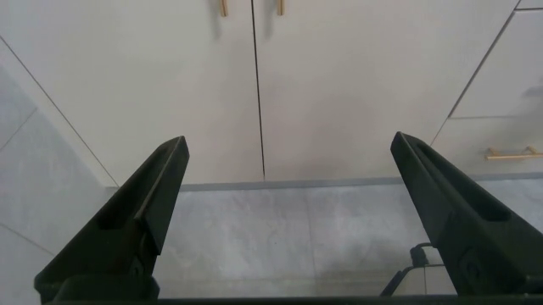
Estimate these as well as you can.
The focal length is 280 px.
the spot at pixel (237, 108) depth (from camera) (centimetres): 53.8
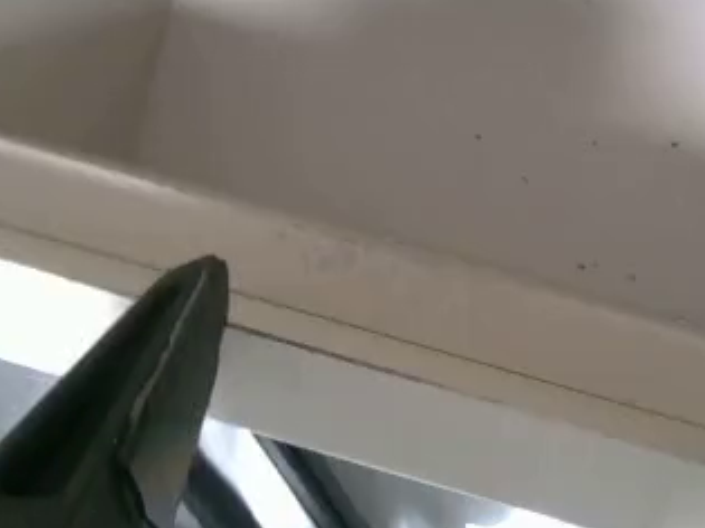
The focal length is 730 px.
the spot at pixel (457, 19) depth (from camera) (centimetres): 30.6
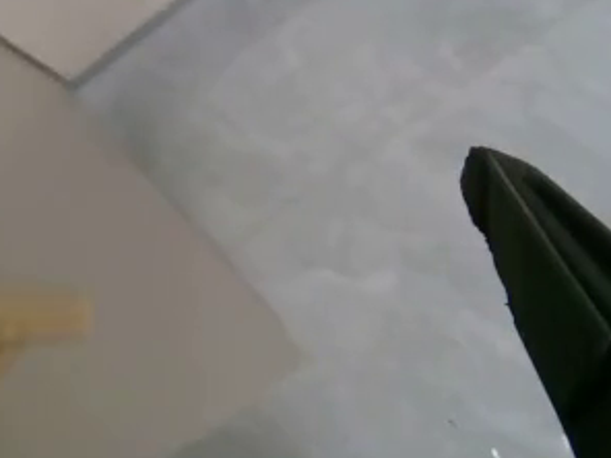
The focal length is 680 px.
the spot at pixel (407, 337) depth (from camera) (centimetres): 73.7
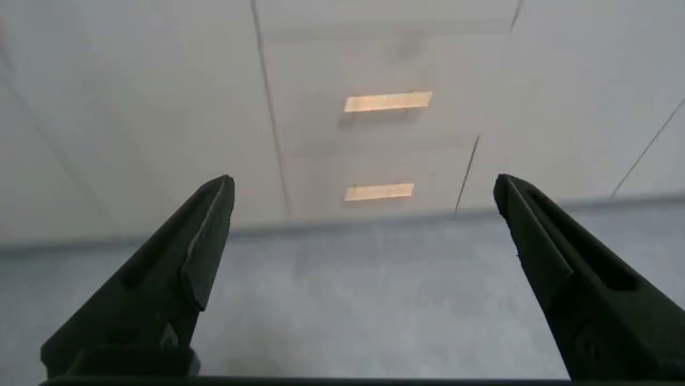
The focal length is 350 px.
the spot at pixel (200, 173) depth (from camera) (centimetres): 72.9
